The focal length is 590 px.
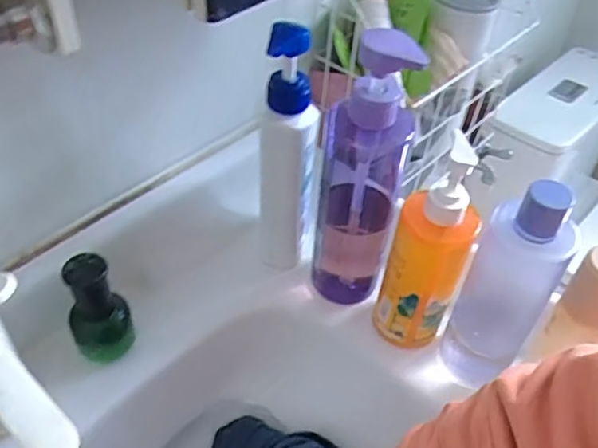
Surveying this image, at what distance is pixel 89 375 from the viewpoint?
564 mm

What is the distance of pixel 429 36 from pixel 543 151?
47.5 centimetres

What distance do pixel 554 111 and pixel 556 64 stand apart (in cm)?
12.1

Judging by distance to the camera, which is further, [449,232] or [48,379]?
[48,379]

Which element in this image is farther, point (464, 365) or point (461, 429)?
point (464, 365)

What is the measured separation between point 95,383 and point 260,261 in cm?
19.5

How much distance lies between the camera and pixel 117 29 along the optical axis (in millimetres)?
487

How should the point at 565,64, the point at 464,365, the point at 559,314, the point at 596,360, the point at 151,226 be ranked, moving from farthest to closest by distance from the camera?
the point at 565,64, the point at 151,226, the point at 464,365, the point at 559,314, the point at 596,360

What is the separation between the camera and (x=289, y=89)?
47.4 cm

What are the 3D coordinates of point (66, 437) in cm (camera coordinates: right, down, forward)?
(-14.3, 13.2, 36.6)

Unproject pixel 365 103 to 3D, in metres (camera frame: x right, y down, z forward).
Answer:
(0.049, -0.090, 0.440)

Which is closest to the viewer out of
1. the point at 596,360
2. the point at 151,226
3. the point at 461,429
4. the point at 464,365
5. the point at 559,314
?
the point at 596,360

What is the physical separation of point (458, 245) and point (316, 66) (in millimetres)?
312

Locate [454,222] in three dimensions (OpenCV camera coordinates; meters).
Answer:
(0.118, -0.002, 0.451)

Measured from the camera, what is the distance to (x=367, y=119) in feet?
1.461

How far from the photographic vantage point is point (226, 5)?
380 millimetres

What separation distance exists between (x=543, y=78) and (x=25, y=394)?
1.103m

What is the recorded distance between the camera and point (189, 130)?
0.569 meters

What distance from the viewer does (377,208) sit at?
0.555 meters

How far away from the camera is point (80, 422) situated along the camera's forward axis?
559 millimetres

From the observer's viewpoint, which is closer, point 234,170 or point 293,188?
point 293,188

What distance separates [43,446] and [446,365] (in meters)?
0.339

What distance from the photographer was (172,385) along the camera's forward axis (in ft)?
1.910
